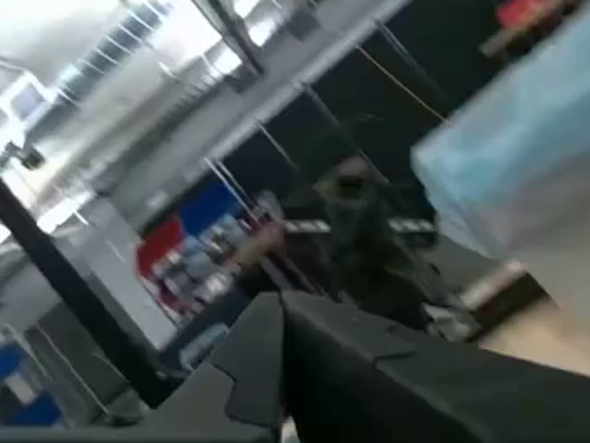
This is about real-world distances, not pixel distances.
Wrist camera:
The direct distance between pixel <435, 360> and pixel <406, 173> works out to 4.8 meters.
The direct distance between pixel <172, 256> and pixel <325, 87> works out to 2.6 meters.
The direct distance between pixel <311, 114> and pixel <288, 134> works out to 0.3 meters.
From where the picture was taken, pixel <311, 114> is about 4.8 meters away.
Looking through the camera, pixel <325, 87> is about 4.8 meters away.
